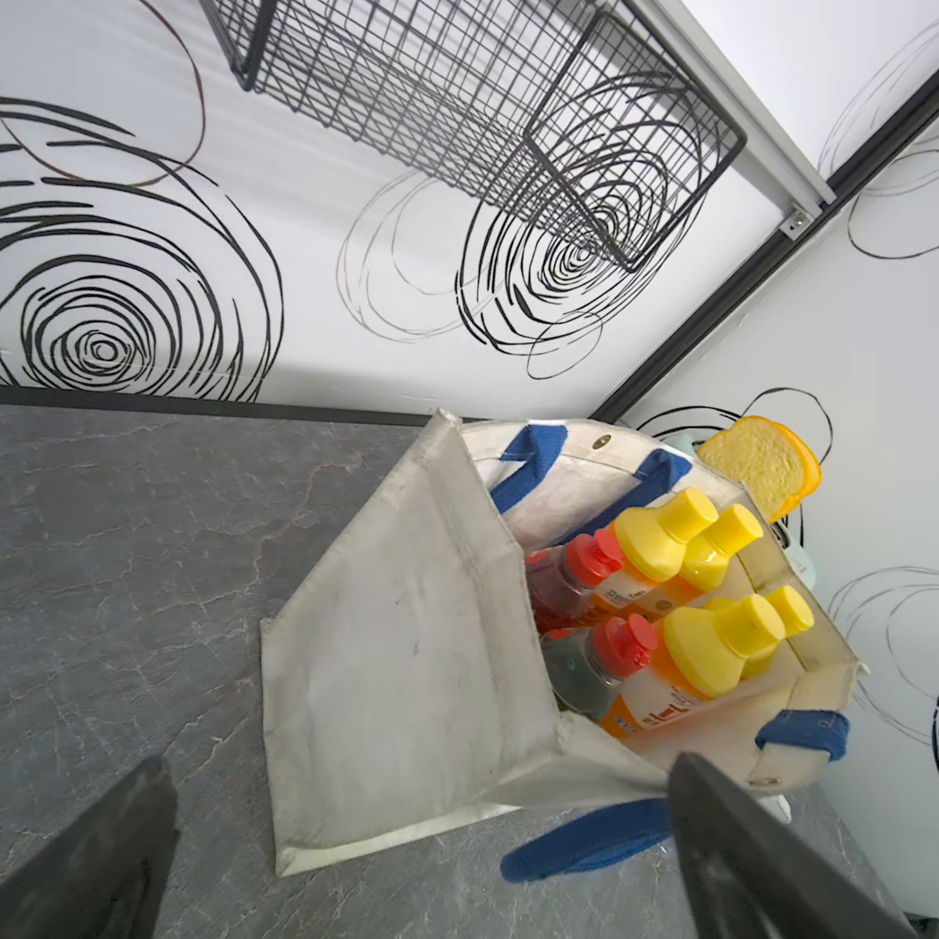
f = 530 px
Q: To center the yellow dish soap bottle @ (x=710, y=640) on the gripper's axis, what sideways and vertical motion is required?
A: 177mm right, then 140mm down.
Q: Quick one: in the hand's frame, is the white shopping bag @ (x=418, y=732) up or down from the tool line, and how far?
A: 116mm down.
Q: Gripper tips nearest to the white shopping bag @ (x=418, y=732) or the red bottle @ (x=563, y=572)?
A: The white shopping bag.
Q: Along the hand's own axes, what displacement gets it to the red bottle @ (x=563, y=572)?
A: 93mm right, then 117mm down, then 213mm forward.
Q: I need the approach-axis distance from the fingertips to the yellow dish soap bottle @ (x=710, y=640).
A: ~180mm.
